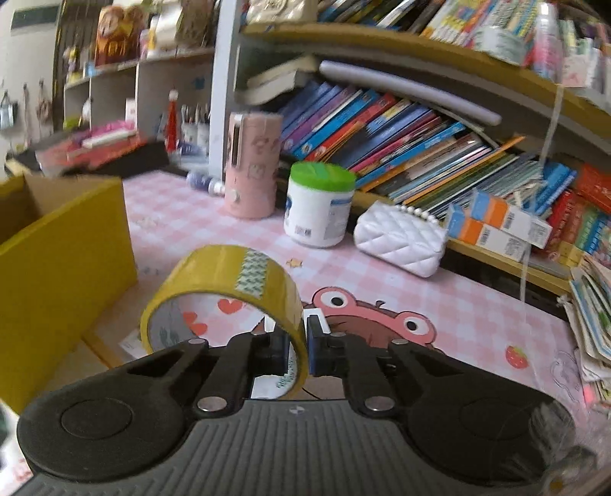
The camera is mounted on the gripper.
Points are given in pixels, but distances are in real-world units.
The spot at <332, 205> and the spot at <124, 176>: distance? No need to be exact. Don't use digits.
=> four hundred ninety millimetres
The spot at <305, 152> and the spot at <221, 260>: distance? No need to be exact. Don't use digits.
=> four hundred forty-one millimetres
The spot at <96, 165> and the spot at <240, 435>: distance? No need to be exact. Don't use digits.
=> six hundred thirty-three millimetres
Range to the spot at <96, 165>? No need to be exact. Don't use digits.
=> four hundred seventy-four millimetres
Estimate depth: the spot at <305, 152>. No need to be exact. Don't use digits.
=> five hundred sixteen millimetres
